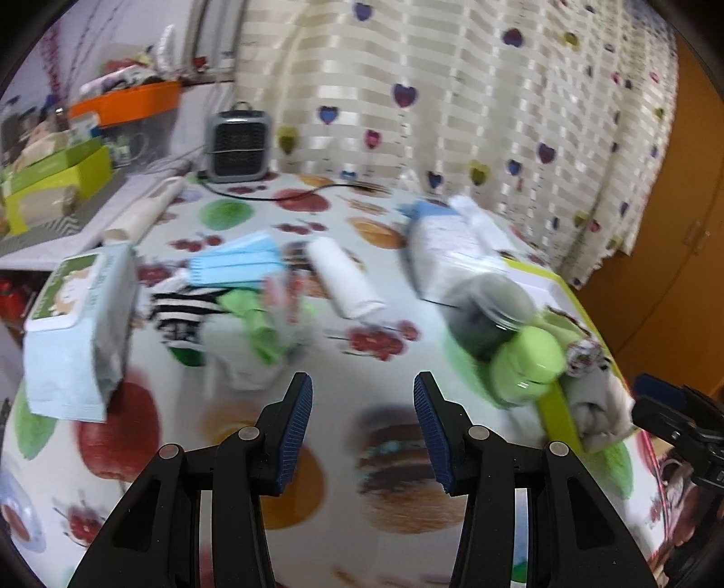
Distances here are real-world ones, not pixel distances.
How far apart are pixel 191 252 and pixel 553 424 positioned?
1.348ft

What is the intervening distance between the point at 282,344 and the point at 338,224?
0.252 metres

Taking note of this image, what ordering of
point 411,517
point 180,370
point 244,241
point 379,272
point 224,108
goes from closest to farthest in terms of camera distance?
point 411,517 < point 180,370 < point 244,241 < point 379,272 < point 224,108

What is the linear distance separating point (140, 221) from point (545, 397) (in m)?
0.486

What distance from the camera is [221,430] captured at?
0.505 ft

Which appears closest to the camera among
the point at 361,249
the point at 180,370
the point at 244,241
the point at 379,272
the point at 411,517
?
the point at 411,517

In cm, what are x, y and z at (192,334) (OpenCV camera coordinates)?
(-11.7, 1.9, 16.8)

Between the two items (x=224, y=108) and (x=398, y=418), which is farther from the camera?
(x=224, y=108)

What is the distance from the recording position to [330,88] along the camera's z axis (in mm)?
456

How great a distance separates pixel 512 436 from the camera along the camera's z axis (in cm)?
19.3

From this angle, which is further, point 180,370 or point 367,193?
point 367,193

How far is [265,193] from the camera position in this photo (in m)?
0.412

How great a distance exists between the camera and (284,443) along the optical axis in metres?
0.075

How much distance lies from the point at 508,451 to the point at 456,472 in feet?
0.054

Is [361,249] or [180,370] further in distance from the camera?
[361,249]

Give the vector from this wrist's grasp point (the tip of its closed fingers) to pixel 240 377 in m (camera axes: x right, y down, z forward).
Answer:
(-0.072, 0.007, 0.022)

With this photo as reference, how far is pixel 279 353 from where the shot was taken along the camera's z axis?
0.167 m

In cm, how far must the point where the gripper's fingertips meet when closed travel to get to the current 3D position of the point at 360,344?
10.3

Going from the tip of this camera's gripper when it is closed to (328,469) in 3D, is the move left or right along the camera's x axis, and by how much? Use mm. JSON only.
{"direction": "left", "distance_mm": 21}

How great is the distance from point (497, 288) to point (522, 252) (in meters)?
0.306

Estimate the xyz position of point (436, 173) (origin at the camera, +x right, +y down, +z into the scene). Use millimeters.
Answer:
(193, -343, 639)

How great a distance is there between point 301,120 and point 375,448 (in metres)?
0.616

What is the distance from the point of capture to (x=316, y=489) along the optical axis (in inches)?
5.62

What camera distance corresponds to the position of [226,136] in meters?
0.359

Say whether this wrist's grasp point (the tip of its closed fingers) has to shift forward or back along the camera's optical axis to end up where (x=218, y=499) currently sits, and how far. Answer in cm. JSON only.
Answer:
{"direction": "back", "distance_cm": 8.2}

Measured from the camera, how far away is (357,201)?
450mm

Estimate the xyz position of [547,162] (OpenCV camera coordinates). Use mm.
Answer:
(559, -436, 613)
